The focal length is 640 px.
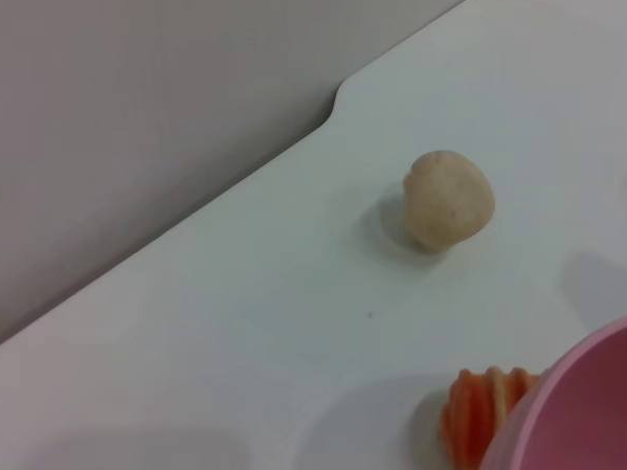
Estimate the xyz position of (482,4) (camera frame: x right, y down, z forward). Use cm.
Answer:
(15.8, -21.6, 60.6)

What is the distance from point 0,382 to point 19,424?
0.092 feet

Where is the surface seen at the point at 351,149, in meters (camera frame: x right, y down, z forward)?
(0.028, -0.064, 0.473)

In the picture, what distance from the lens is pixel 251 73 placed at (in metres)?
0.426

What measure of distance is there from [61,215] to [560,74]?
1.358 ft

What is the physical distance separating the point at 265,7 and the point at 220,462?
0.268 m

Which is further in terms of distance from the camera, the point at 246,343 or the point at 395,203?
the point at 395,203

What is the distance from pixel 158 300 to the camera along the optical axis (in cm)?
38.0

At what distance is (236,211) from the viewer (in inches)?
16.82

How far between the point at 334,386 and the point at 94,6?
230 millimetres

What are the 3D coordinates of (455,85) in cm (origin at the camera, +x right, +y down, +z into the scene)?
(11.7, -12.3, 52.8)

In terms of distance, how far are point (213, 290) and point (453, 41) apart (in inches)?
12.90

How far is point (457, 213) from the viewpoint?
0.385m

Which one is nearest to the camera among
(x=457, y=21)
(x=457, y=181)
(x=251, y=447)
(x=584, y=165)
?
(x=251, y=447)

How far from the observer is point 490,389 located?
1.013 feet

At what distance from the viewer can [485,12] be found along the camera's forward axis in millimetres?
599

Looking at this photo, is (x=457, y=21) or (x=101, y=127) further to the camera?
(x=457, y=21)

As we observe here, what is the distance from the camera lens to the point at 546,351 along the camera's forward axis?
37.7 centimetres

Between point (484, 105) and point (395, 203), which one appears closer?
point (395, 203)

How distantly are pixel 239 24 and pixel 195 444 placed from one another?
0.244m

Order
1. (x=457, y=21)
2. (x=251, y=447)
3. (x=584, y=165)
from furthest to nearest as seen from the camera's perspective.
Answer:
(x=457, y=21) > (x=584, y=165) > (x=251, y=447)

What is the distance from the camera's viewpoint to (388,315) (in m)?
0.384

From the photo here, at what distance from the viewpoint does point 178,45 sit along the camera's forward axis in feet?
1.187
